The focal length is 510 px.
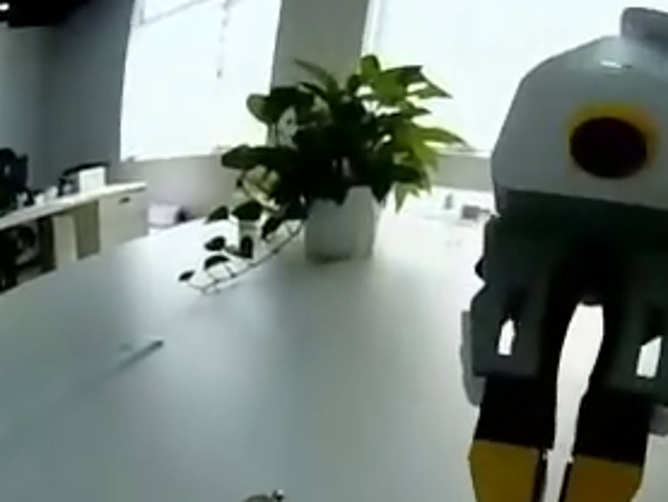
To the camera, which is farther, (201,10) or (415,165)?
(201,10)

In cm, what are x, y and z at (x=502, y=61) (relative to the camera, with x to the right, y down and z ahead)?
(74.7, -97.7, 236.0)

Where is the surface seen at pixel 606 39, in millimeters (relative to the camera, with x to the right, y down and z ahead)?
(80, -75, 142)

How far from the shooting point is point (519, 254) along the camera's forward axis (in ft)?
0.553

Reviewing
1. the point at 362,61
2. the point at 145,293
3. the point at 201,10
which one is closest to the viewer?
the point at 145,293

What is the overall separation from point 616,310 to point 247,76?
341.5cm

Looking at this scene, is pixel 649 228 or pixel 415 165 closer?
pixel 649 228

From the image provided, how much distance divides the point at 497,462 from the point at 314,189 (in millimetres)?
709

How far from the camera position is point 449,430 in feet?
1.211

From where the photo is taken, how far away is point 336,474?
32.6 centimetres

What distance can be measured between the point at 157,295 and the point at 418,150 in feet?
1.698

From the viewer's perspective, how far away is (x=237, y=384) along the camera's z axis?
18.39 inches

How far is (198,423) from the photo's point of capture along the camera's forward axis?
15.90 inches

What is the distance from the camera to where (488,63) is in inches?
94.57

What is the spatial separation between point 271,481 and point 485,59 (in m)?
2.481

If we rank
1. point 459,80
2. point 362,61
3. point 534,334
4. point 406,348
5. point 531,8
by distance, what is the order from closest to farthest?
point 534,334 → point 406,348 → point 362,61 → point 531,8 → point 459,80

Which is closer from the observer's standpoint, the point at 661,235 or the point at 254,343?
the point at 661,235

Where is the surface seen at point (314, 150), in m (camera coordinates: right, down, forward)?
(-0.039, -0.165, 0.844)

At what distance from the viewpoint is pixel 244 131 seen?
3.333 m

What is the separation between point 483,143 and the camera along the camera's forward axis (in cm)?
247.7

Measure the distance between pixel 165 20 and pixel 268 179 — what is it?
139.52 inches

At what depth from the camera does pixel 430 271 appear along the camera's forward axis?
0.817m

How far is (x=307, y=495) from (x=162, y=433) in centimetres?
15.4
